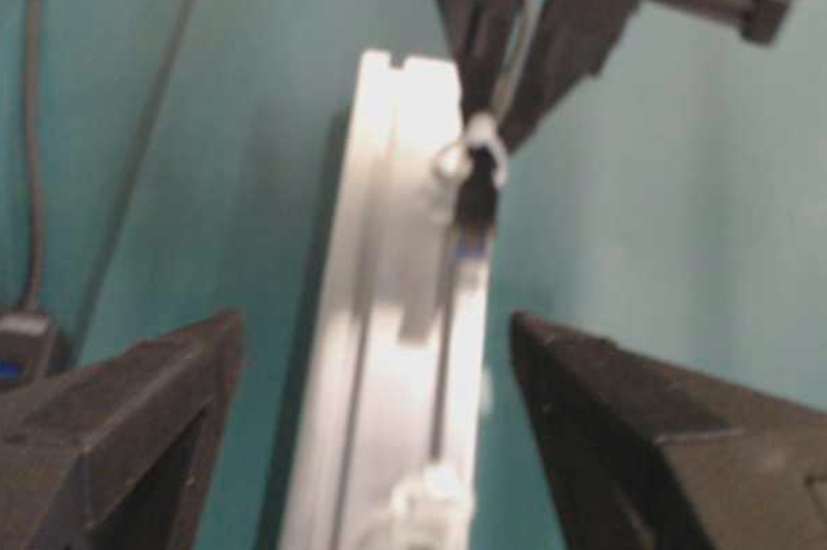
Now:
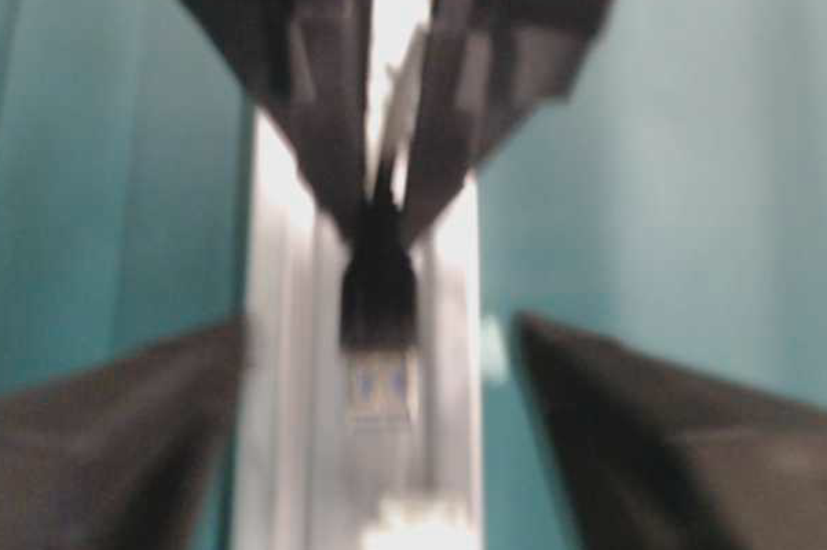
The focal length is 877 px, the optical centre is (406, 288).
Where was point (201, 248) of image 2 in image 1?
[281, 297]
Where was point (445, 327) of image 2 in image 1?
[460, 375]
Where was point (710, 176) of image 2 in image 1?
[659, 301]
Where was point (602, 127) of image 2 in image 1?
[584, 255]
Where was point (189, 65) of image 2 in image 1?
[288, 165]
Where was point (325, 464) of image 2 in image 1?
[362, 459]
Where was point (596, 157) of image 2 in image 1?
[578, 276]
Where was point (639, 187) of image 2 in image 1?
[607, 302]
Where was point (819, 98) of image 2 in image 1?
[742, 258]
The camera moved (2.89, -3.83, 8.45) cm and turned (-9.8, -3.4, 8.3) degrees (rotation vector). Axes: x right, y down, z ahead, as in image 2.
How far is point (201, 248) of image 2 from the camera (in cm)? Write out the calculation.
Match in image 1: (281, 297)
Lens distortion: small
With the camera's turn undone = (281, 297) rotated by (9.8, 3.4, -8.3) degrees = (324, 161)
Parallax in x = 324 - 201 = 123 px
Pixels from centre = 324 - 406 = -82 px
Depth = (focal length * move right - pixels from centre * move ahead) / parallax = (877 * 2.89 - (-82) * 8.45) / 123 = (2534.53 - (-692.9)) / 123 = 3227.43 / 123 = 26.2 cm
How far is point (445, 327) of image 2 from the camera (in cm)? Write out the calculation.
Match in image 1: (460, 375)
Lens distortion: small
With the camera's turn undone = (460, 375) rotated by (9.8, 3.4, -8.3) degrees = (513, 213)
Parallax in y = 213 - 327 = -114 px
Pixels from centre = 213 - 288 = -75 px
Depth = (focal length * move down - pixels from centre * move ahead) / parallax = (877 * (-3.83) - (-75) * 8.45) / (-114) = (-3358.91 - (-633.75)) / (-114) = -2725.16 / (-114) = 23.9 cm
